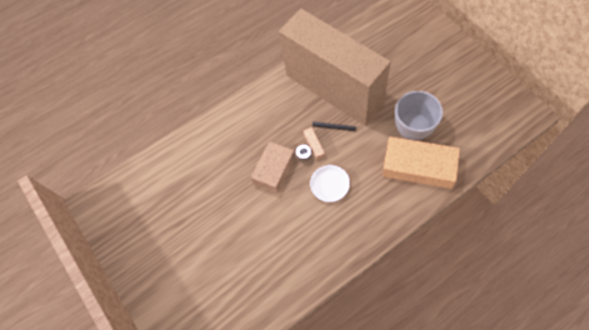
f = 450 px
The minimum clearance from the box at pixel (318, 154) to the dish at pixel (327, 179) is 2.7 cm.
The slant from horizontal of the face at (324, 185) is 0 degrees.
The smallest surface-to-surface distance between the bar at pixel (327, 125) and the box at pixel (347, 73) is 1.8 cm.
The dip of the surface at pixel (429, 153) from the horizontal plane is 0 degrees.
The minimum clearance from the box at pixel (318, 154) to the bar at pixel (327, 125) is 1.4 cm.
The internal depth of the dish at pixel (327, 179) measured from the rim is 1.3 cm.
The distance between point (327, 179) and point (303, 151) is 8.8 cm.
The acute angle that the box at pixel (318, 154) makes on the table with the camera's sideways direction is 68 degrees.
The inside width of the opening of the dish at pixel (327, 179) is 8.3 cm.
